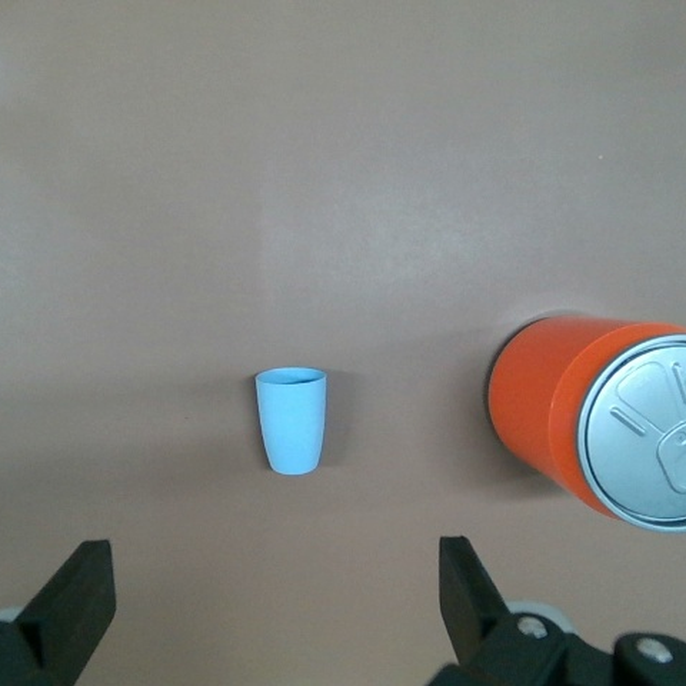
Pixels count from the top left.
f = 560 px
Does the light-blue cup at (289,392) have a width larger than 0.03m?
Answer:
Yes
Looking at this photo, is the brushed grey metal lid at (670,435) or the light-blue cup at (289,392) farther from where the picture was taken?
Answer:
The light-blue cup
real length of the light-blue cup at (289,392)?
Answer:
0.121m
